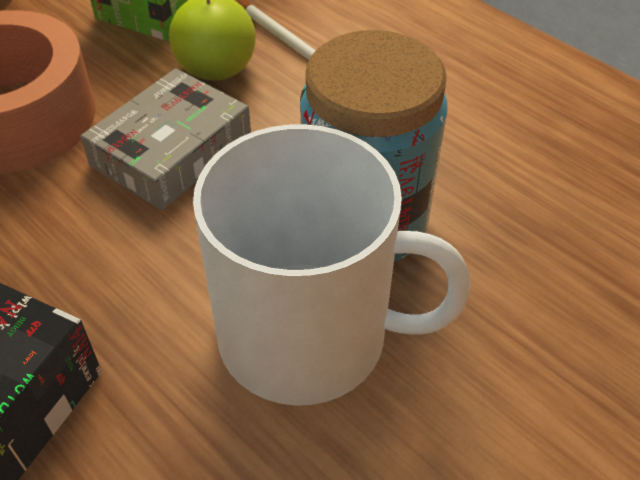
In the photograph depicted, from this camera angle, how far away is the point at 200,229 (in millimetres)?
322

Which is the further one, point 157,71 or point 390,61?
point 157,71

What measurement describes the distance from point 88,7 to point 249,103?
6.98 inches

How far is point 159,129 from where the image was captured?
480 mm

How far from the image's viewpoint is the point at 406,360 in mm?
405

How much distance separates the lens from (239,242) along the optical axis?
403 millimetres

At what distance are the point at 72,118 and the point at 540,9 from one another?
154.1 cm

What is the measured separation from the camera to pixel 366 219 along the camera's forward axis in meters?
0.386

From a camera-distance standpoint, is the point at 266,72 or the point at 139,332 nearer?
the point at 139,332

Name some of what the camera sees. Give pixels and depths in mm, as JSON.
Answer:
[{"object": "mug", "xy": [307, 225], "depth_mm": 414}]

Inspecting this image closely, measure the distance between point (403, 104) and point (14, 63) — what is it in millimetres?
314

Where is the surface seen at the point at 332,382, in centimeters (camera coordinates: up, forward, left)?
(-6.9, 37.6, -0.6)

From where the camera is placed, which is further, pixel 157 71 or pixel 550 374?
pixel 157 71

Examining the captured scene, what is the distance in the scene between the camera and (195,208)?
32.9 centimetres

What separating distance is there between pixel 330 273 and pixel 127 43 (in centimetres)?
35.0

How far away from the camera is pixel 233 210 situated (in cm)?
38.2

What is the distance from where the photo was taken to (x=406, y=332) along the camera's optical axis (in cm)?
38.7

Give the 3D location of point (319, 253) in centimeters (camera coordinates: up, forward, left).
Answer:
(-0.8, 43.1, 0.0)
